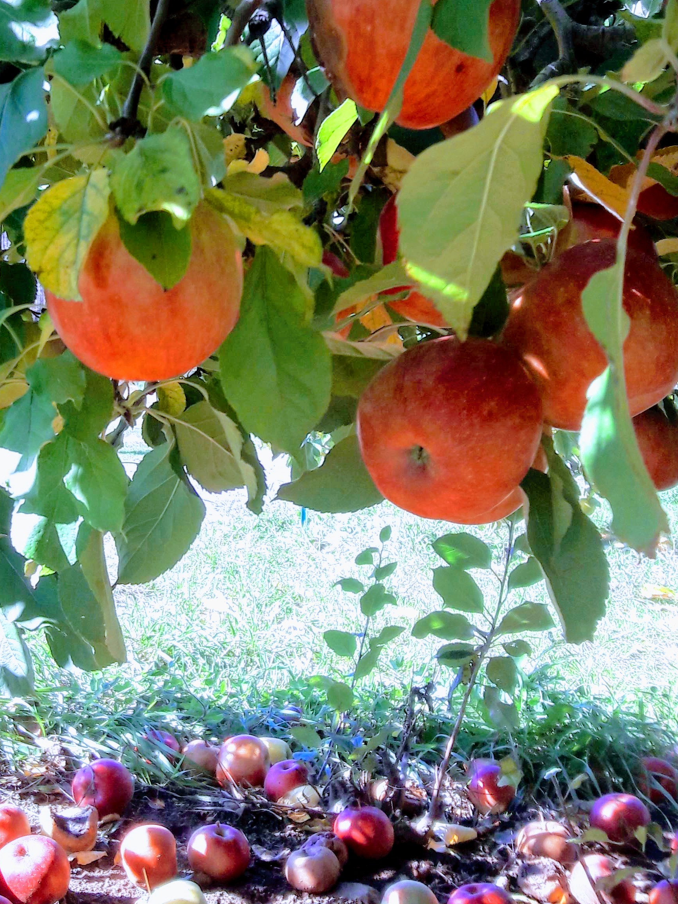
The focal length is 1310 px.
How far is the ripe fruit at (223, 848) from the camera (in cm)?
157.1
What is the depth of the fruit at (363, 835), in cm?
165.7
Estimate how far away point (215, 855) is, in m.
1.537
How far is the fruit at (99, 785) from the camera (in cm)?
170.5
